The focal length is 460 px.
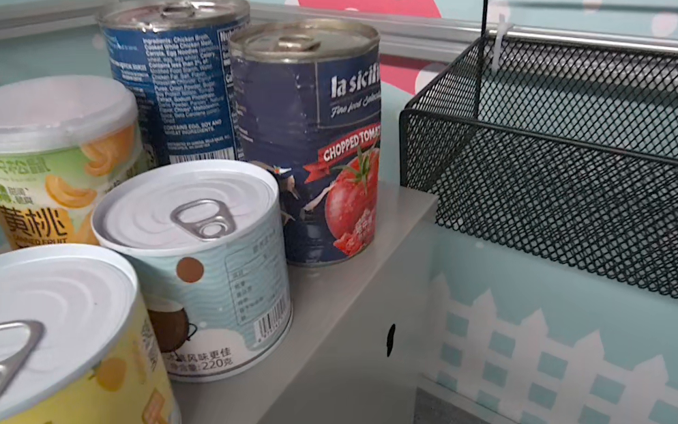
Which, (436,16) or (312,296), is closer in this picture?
(312,296)

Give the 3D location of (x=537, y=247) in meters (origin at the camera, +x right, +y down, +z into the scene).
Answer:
(0.132, 0.023, 0.300)

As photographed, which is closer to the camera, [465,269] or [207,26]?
[207,26]

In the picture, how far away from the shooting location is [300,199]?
236mm

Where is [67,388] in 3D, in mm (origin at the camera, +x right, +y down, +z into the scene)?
(-71, 43, 118)

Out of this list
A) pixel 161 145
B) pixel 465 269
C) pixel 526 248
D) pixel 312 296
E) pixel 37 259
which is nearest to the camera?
pixel 37 259

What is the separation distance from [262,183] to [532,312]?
422 millimetres

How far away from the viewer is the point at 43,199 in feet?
0.68

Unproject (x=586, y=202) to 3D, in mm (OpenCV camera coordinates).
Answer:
(146, -4, 267)

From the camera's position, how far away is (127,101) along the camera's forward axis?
227mm

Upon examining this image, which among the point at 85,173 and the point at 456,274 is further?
the point at 456,274

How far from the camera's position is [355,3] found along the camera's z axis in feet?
1.67

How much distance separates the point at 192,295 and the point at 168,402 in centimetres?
3.7

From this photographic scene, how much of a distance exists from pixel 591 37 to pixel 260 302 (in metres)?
0.34

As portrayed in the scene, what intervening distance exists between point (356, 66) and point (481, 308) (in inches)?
16.51

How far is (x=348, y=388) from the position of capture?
0.25 m

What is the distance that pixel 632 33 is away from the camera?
1.243 ft

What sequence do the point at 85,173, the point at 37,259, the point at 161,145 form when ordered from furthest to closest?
the point at 161,145 > the point at 85,173 > the point at 37,259

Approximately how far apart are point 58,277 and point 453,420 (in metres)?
0.54

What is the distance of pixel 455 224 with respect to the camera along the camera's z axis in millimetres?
329

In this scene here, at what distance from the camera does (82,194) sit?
213 millimetres

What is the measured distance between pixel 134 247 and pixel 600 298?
18.34 inches

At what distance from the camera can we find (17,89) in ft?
0.76
